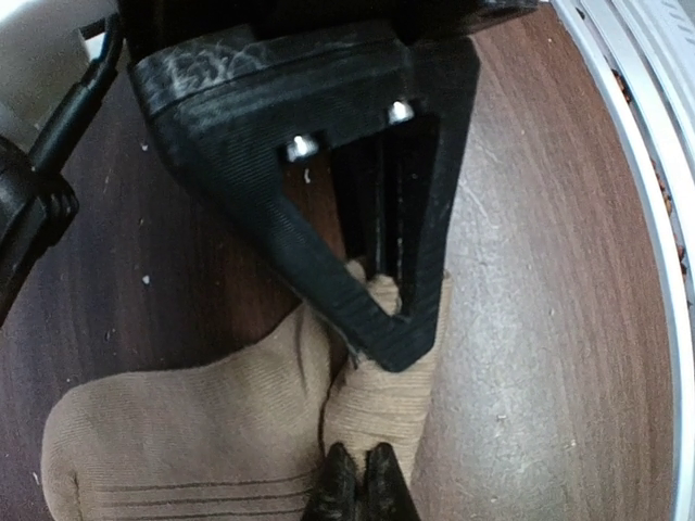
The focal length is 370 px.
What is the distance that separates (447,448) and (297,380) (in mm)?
55

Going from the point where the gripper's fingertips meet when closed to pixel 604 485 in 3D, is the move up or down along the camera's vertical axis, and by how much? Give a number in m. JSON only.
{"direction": "down", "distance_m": 0.032}

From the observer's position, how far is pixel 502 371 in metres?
0.113

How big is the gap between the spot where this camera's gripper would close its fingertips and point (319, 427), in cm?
1.6

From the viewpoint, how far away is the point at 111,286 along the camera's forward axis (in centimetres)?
11.8

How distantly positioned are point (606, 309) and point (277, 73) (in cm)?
13.3

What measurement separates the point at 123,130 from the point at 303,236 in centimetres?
12.5

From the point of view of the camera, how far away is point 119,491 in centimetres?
10.2

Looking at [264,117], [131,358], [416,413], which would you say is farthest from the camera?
[131,358]

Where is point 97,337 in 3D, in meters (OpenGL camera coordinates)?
(-0.100, -0.025, -0.115)

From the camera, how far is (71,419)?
105 millimetres

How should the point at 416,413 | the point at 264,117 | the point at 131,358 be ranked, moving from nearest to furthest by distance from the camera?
the point at 264,117, the point at 416,413, the point at 131,358

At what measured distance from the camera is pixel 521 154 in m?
0.125

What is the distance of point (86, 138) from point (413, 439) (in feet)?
0.588

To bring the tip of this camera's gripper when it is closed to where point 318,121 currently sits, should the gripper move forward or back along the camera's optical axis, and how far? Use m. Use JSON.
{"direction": "back", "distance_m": 0.039}

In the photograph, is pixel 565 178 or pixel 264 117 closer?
pixel 264 117

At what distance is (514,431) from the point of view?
11.0 cm

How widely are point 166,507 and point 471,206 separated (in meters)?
0.155

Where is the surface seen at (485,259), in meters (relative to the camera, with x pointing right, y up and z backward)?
(0.044, 0.004, -0.119)

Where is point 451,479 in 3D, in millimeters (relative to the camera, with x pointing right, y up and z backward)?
(32, -70, -108)

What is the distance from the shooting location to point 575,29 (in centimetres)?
13.7

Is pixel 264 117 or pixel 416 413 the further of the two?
pixel 416 413

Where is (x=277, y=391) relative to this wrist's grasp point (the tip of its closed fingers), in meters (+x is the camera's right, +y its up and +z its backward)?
(-0.025, 0.017, -0.010)

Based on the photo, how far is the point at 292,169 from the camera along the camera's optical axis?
124 millimetres

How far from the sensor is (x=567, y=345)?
114mm

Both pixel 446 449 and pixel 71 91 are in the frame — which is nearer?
pixel 71 91

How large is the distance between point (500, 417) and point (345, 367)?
0.057 meters
